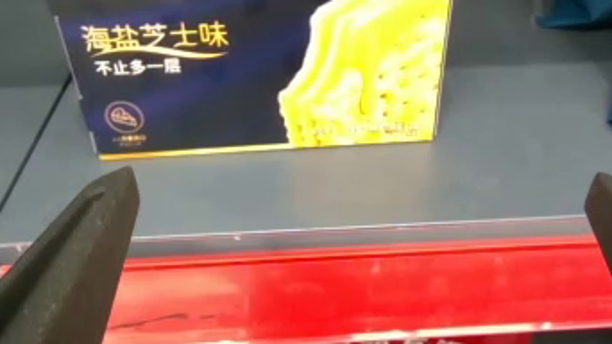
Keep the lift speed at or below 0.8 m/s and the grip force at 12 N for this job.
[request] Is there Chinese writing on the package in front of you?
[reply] Yes, there is.
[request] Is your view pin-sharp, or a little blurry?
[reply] A little blurry
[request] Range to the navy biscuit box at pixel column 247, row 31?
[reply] 10.3 inches
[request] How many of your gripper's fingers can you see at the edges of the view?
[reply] Two gripper fingers are visible.
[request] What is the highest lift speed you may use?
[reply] 0.8 m/s
